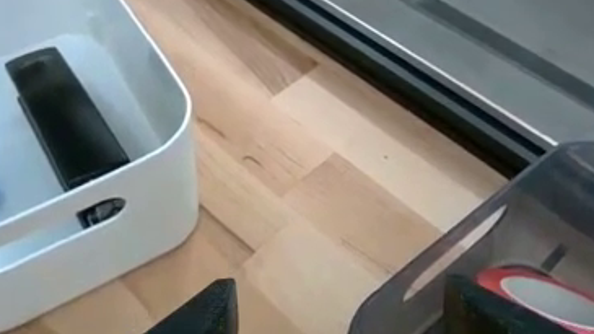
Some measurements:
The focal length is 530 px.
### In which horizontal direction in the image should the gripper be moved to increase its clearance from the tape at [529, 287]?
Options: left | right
left

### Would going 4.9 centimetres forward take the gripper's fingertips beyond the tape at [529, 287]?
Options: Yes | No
No

